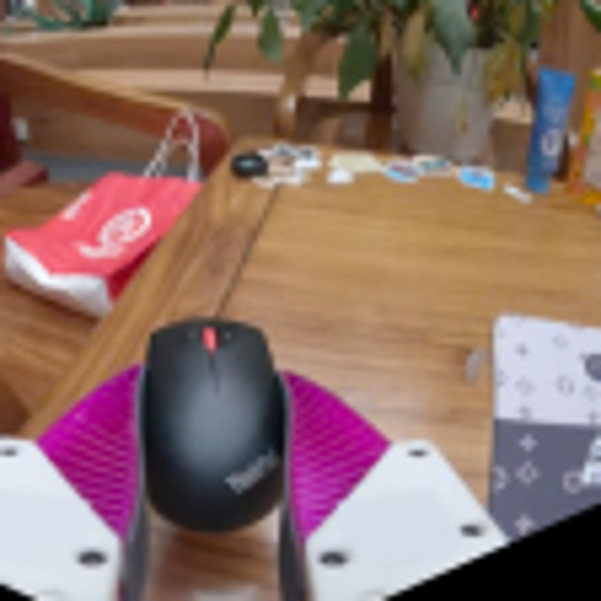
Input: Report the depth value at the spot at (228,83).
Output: 159.5 centimetres
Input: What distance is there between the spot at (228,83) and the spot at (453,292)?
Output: 148.8 centimetres
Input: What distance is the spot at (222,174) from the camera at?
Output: 54.6 centimetres
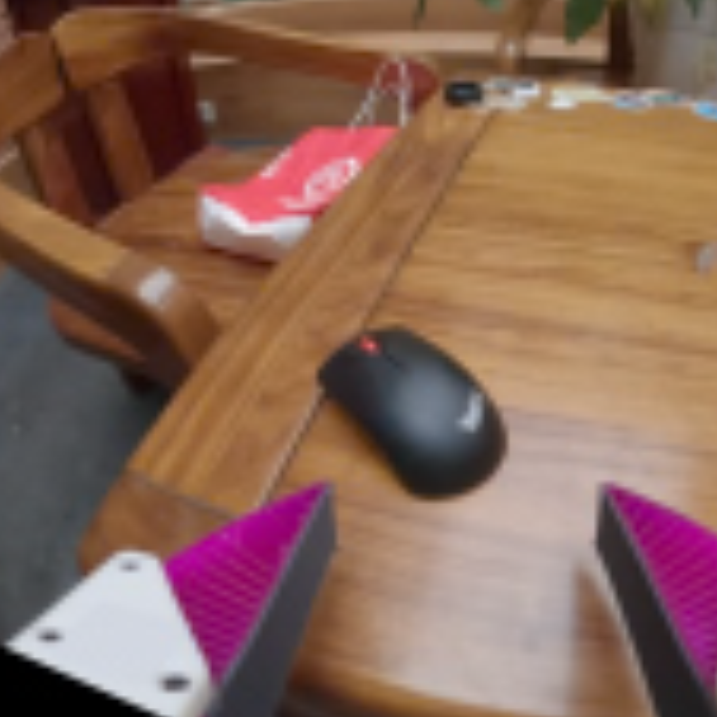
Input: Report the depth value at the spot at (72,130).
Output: 127.8 centimetres
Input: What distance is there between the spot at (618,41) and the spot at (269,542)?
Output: 141.7 centimetres
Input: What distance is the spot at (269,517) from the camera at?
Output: 14.7 centimetres
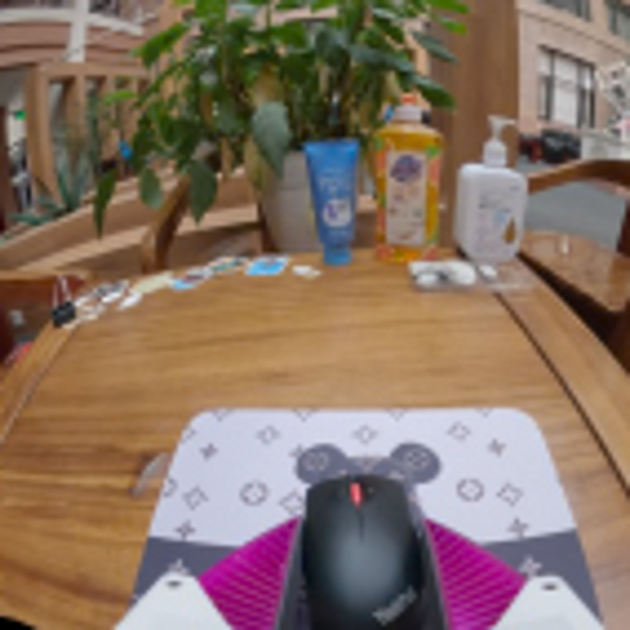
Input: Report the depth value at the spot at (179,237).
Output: 146.9 centimetres
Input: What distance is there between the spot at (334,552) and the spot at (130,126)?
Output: 700.7 centimetres
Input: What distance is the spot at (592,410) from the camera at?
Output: 23.9 centimetres
